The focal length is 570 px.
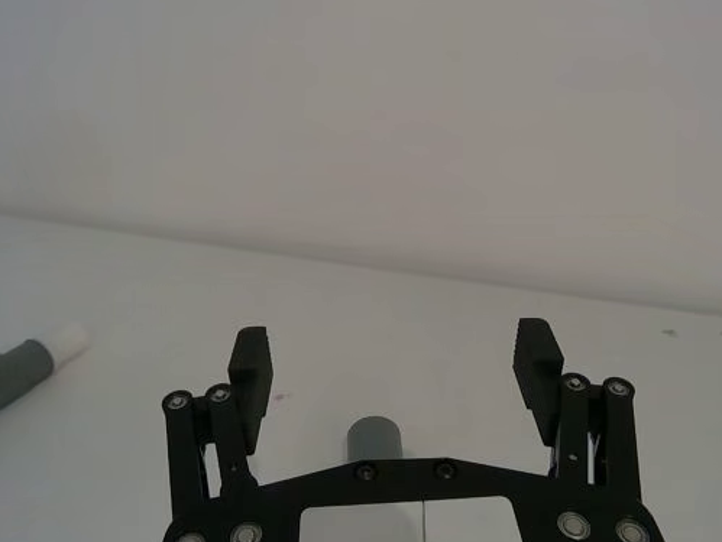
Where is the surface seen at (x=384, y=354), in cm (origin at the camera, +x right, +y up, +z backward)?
(1.4, -5.2, -35.4)

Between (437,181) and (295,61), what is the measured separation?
128 mm

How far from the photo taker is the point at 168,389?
325 mm

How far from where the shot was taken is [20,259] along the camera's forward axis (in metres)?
0.438

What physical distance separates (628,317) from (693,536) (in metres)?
0.168

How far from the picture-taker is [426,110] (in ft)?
1.255

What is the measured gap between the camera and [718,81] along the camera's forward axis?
13.20 inches

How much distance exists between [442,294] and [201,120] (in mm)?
219

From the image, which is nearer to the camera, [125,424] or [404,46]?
[125,424]

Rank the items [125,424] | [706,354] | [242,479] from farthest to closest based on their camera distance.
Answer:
[706,354] > [125,424] > [242,479]

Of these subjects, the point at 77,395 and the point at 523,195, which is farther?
the point at 523,195

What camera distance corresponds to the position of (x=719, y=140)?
353 mm

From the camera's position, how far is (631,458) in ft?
0.398

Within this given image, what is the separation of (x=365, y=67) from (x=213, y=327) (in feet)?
0.651

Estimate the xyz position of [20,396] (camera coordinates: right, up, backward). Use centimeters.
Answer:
(-18.9, -7.0, -31.8)

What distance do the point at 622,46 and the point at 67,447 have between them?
0.383 metres

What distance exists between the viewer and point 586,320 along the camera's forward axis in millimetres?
390

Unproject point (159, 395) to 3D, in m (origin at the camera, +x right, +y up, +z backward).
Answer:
(-0.113, -0.070, -0.321)

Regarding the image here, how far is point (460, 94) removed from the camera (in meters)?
0.372

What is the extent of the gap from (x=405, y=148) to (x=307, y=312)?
5.28 inches

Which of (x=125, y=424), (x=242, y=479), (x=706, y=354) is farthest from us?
(x=706, y=354)

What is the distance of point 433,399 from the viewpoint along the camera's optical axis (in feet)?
1.062

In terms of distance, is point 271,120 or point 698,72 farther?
point 271,120
